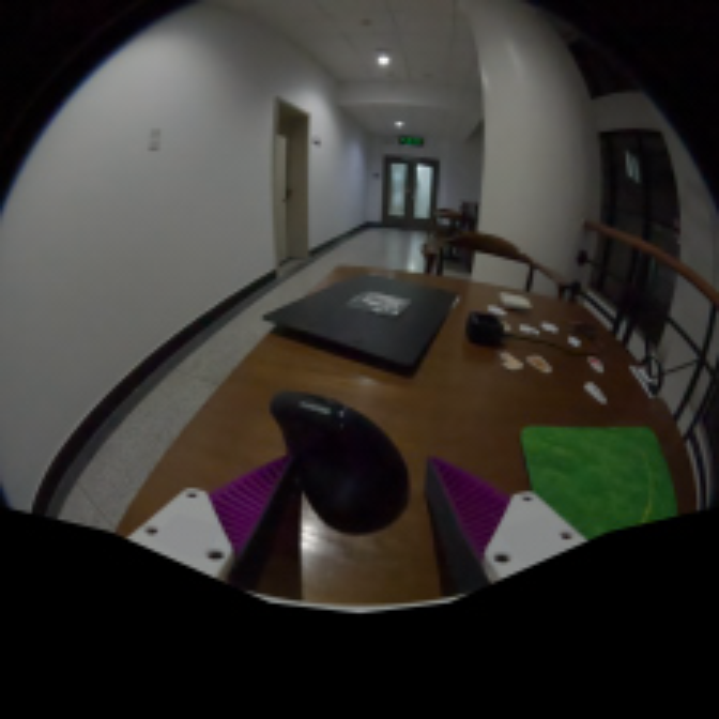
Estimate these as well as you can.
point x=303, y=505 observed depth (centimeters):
18
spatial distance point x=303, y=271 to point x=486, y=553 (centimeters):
338
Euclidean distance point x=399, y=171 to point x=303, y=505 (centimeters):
705
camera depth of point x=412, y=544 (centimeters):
15
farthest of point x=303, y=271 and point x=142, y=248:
point x=303, y=271
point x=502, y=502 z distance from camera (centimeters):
10
